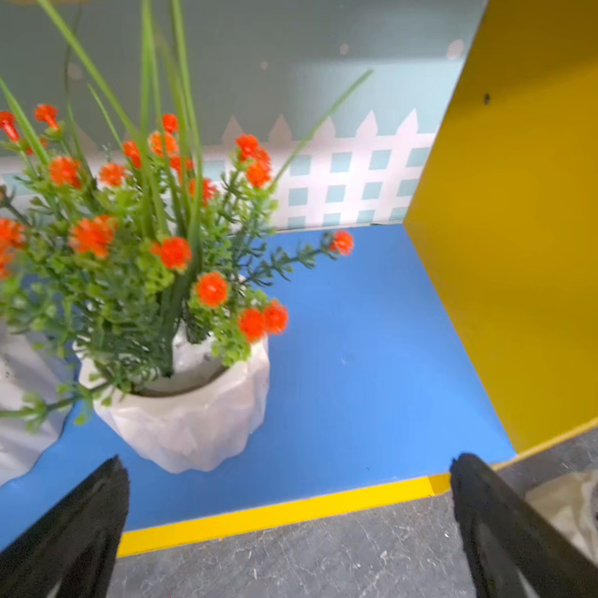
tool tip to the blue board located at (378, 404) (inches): 6
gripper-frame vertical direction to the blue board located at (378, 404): down
